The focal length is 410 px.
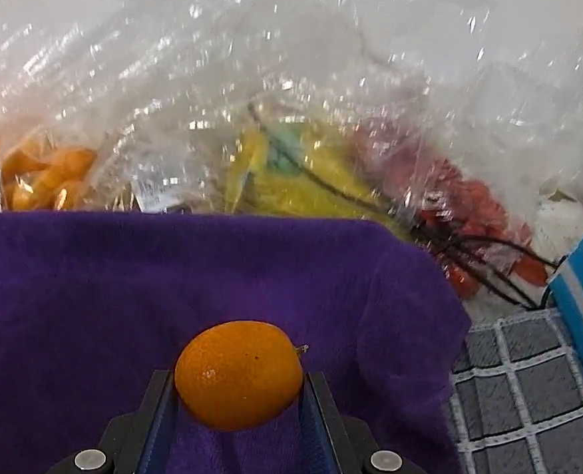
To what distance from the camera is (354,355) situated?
0.203m

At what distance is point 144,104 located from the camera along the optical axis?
27.1cm

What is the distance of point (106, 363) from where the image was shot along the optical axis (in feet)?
0.614

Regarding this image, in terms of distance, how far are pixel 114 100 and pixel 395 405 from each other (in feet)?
0.891

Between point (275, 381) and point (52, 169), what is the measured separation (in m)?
0.259

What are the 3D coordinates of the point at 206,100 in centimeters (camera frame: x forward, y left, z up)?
(26.6, 5.5, 9.4)

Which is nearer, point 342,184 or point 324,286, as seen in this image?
point 324,286

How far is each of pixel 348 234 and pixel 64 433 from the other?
18.1cm

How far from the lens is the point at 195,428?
0.546 feet

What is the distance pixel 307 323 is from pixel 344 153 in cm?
10.5

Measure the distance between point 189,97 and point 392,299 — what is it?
0.610ft

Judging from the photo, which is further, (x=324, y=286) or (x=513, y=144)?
(x=513, y=144)

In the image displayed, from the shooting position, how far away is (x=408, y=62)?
0.315 m

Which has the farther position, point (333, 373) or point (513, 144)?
point (513, 144)

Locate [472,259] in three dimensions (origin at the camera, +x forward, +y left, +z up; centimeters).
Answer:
(24.9, -11.8, -1.2)

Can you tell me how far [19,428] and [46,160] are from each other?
8.14 inches

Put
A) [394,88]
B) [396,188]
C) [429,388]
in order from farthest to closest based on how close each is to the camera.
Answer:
1. [396,188]
2. [394,88]
3. [429,388]

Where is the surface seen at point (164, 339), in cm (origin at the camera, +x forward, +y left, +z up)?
(20.2, 6.6, -5.3)

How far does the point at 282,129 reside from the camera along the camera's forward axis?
25.9 cm

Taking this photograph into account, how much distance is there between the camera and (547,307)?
23.3 centimetres

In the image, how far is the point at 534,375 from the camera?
0.195 meters

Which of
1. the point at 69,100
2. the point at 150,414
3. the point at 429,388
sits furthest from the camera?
the point at 69,100

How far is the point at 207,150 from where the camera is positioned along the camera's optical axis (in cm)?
26.4
